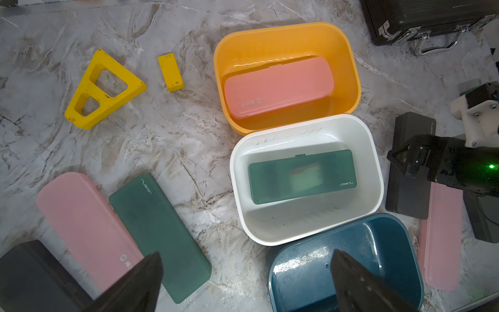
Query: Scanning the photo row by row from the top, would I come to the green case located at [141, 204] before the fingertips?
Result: yes
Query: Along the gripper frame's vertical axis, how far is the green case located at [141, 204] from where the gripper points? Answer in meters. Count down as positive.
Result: 0.097
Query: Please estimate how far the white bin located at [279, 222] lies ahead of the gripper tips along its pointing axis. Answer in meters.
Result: 0.176
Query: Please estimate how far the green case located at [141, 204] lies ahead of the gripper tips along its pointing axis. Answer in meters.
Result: 0.163
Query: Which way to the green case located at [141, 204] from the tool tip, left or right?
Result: left
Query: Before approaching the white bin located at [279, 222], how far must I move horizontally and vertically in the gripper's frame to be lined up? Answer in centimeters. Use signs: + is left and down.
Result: [-6.0, 14.9]
